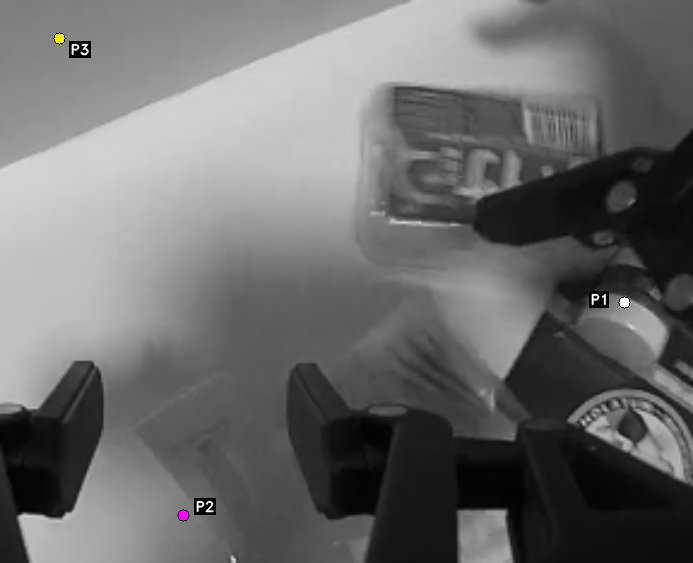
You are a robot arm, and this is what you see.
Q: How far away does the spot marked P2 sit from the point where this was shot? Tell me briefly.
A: I'd estimate 21.2 centimetres.
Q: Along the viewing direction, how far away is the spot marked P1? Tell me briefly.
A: About 22.6 centimetres from the camera.
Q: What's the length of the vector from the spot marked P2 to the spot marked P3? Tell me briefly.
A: That's roughly 15.0 centimetres.
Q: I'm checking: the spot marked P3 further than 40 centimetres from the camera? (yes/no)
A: no
